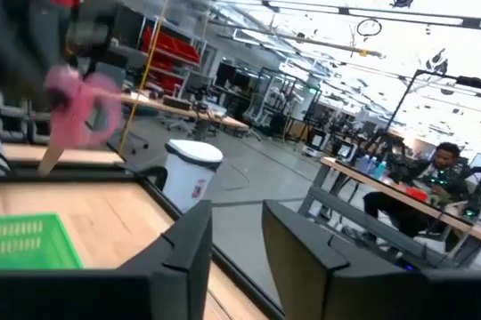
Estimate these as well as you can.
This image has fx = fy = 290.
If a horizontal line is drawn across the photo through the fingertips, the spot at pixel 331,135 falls above it.
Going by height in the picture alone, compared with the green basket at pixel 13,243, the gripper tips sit higher.
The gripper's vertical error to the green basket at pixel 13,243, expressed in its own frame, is 0.187 metres down.
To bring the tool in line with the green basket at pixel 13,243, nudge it left.
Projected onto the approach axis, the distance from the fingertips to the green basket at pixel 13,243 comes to 0.232 metres.
